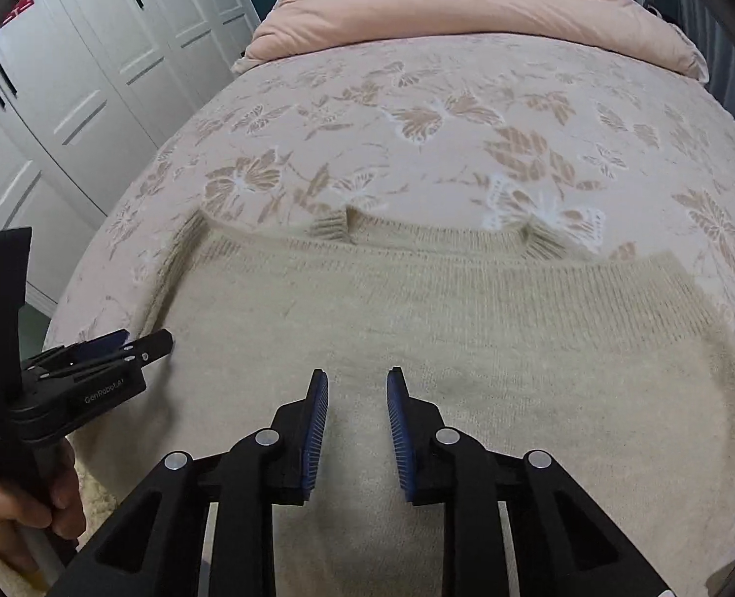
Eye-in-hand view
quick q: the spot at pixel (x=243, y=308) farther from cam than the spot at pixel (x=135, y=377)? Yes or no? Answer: yes
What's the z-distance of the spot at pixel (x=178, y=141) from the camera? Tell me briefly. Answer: Around 51.8 centimeters.
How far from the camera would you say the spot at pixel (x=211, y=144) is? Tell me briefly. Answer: Somewhere near 44.3 centimeters.
